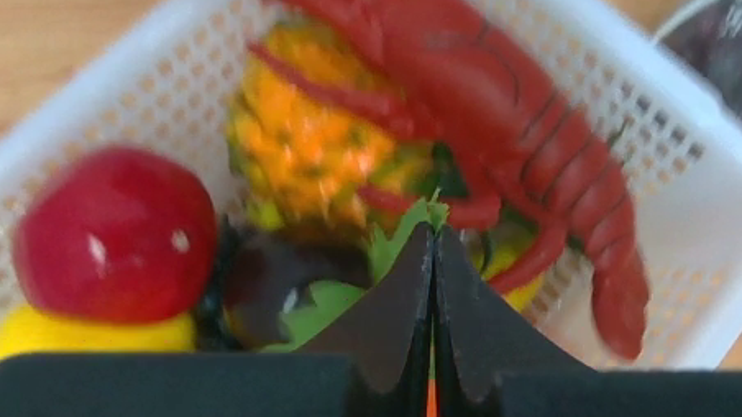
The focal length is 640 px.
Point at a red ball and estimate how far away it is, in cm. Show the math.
Position in the image: (115, 242)
Edges: (101, 320), (130, 146)
Span in the image = √((130 − 101)² + (320 − 146)²) = 176 px
Real span ≈ 6.7 cm
Depth = focal length × real span ÷ span in the image = 640 × 6.7 ÷ 176 = 24.4 cm
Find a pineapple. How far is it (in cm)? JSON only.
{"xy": [304, 155], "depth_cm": 26.3}
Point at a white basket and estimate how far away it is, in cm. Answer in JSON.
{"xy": [713, 192], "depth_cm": 28.4}
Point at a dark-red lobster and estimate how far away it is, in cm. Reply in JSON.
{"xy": [527, 148], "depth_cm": 24.3}
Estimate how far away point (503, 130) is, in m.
0.24
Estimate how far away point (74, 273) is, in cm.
23.1
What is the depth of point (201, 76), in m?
0.30
